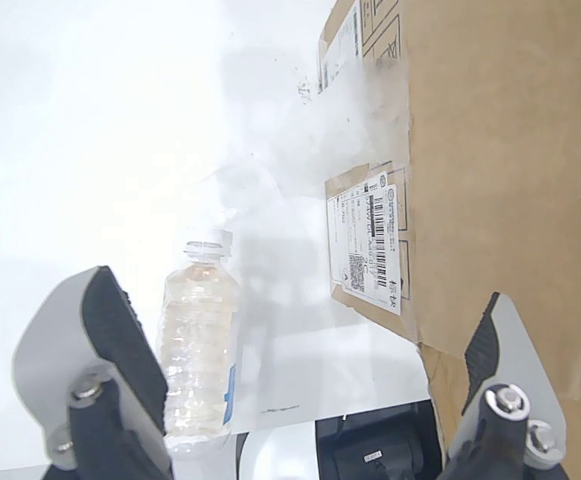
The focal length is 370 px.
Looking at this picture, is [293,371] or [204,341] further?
[293,371]

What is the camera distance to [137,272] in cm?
31.2

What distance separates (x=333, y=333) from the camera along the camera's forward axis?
1.149ft

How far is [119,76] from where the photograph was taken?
1.001ft

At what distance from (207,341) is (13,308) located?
16.1cm

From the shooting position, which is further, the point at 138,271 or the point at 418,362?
the point at 418,362

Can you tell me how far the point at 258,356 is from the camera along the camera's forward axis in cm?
33.7

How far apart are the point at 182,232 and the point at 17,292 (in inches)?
5.54

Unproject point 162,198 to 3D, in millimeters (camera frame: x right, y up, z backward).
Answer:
(-108, 35, -315)

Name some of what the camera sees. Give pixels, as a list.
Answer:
- clear plastic bottle (198, 350)

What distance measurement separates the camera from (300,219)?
339 millimetres

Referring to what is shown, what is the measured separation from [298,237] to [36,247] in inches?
8.55

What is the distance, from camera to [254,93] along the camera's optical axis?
12.85 inches

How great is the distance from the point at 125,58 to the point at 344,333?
11.96 inches

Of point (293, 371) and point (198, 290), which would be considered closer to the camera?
point (198, 290)

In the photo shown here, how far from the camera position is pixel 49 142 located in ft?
0.972

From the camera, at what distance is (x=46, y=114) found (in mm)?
295

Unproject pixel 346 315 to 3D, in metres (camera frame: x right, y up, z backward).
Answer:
(0.055, -0.074, -0.351)
